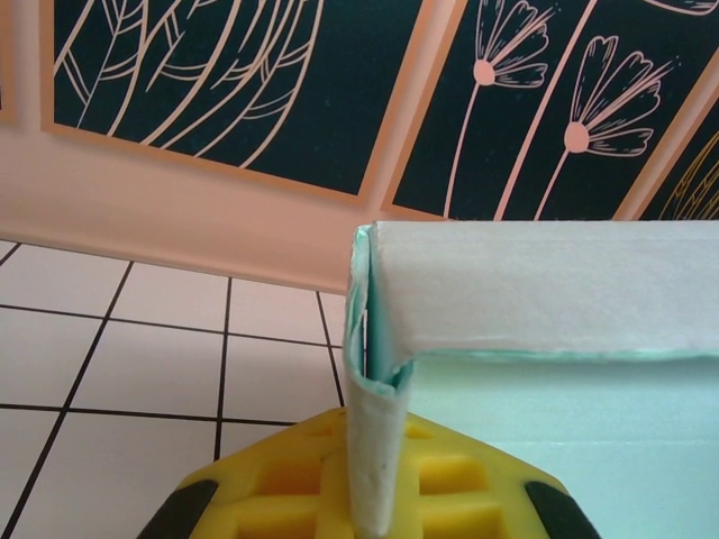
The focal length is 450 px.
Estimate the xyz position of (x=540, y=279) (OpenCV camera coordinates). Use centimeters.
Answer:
(2.5, 0.1, 6.0)

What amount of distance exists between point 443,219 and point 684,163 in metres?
0.332

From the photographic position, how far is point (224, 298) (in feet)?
1.483

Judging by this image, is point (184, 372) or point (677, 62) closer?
point (184, 372)

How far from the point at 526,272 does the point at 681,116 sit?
0.635m

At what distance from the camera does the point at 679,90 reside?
1.709 feet

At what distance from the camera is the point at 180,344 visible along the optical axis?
1.237ft

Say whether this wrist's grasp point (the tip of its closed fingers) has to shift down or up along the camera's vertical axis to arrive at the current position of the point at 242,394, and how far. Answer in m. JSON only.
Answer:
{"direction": "down", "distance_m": 0.063}

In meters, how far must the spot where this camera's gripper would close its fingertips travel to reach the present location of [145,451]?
0.249

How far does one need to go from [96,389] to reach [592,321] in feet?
1.135

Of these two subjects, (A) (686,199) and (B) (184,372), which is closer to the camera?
(B) (184,372)

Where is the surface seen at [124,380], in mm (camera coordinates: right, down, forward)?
(-173, 80, 327)

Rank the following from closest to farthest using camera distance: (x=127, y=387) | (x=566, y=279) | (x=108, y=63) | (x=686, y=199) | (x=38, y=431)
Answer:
(x=566, y=279), (x=38, y=431), (x=127, y=387), (x=108, y=63), (x=686, y=199)

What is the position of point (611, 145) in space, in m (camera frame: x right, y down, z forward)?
(0.312, -0.155, 0.540)

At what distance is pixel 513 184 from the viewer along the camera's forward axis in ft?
1.779

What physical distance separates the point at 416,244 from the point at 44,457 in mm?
297

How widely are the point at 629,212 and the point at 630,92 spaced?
0.164 meters

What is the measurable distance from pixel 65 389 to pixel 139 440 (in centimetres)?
6.8

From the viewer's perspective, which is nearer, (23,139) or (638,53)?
(23,139)

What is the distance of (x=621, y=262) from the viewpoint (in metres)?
0.065

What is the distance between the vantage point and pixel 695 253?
0.223ft

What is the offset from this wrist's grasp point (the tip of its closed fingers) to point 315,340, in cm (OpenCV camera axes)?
(-4.3, 3.4, 34.6)

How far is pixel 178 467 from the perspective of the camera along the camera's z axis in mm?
282

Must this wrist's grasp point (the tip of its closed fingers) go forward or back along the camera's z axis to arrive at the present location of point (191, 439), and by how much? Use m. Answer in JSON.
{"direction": "forward", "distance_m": 0.208}

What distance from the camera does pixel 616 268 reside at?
6.3cm

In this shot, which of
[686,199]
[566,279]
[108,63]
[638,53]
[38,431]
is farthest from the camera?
[686,199]

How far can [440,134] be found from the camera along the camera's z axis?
0.494m
